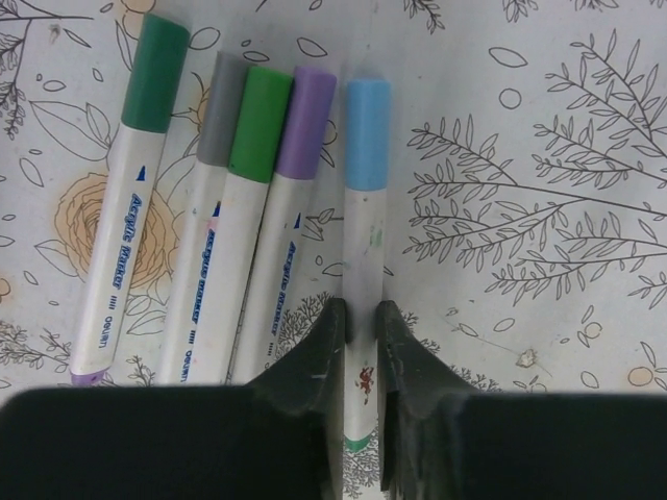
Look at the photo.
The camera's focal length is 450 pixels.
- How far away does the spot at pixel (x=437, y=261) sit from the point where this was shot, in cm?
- The spot at pixel (x=437, y=261) lies at roughly 14.4 centimeters from the camera.
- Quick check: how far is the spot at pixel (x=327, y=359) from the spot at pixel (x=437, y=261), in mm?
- The spot at pixel (x=437, y=261) lies at a distance from the spot at pixel (x=327, y=359) of about 65 millimeters.
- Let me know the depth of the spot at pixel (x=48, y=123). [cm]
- The distance from the camera to the spot at pixel (x=48, y=123) is 14.4 centimeters.
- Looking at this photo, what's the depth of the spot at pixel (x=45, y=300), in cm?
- Seen from the camera, the spot at pixel (x=45, y=300) lies at a depth of 16.3 centimeters.
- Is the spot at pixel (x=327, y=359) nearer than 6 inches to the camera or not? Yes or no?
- yes
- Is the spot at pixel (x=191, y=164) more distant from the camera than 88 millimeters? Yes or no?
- yes
